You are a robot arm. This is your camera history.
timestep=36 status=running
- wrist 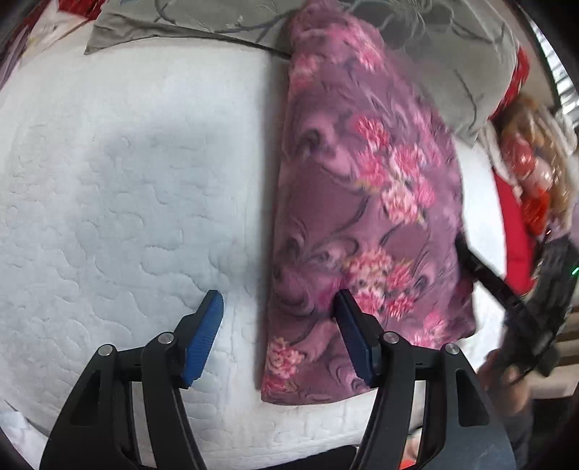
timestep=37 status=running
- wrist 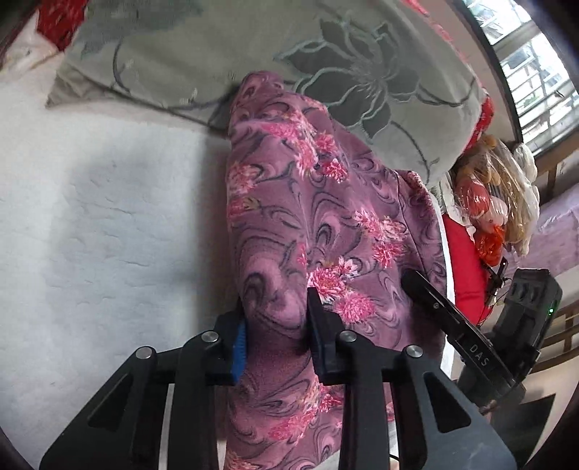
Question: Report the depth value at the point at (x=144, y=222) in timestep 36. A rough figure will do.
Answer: Approximately 11cm.

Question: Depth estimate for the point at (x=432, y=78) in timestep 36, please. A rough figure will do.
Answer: 19cm.

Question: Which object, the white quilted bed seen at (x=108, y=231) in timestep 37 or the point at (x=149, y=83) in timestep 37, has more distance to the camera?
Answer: The point at (x=149, y=83) in timestep 37 is further away.

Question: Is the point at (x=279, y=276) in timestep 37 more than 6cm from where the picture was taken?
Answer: yes

